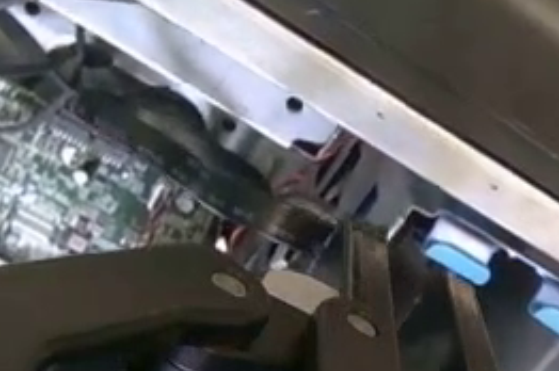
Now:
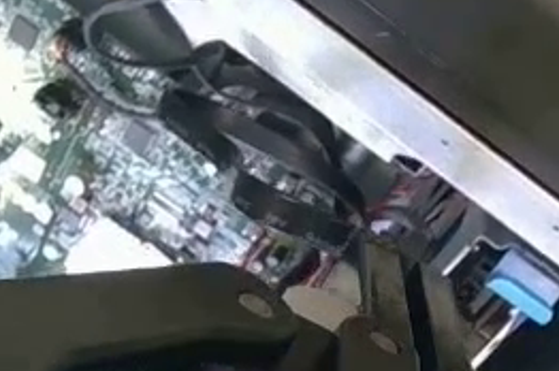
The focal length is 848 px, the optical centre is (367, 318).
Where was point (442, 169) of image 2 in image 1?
[378, 141]
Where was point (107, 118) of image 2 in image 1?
out of view
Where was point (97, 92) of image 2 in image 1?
out of view
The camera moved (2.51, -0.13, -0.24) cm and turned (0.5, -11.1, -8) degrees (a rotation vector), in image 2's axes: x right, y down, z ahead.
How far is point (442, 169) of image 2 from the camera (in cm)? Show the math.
Same point in image 1: (378, 141)
Lens distortion: small
With the camera's turn undone = (378, 141) rotated by (-0.5, 11.1, 8) degrees = (569, 159)
Shift in x = 569 − 442 = 127 px
Pixels from centre = 569 − 367 = 202 px
Depth = (focal length × move right − pixels from centre × move ahead) / shift = (848 × 2.51 − 202 × (-0.24)) / 127 = (2128.48 − (-48.48)) / 127 = 2176.96 / 127 = 17.1 cm
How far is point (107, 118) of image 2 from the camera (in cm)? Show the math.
Same point in image 1: out of view, so can't triangulate
Depth ≈ 34.9 cm
